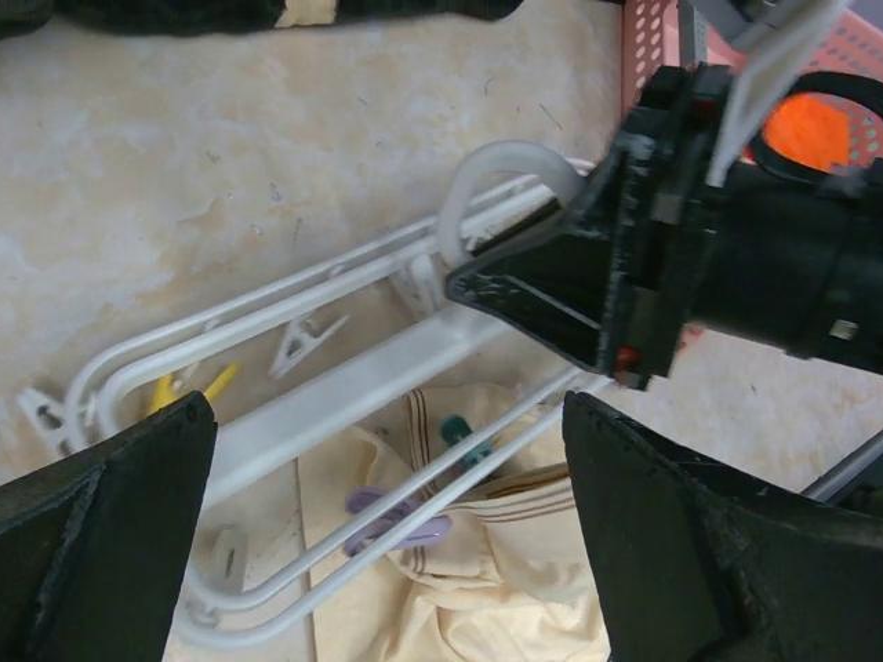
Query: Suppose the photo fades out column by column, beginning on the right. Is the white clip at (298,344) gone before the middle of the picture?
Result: no
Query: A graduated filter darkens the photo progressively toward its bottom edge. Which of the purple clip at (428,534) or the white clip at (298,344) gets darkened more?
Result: the purple clip
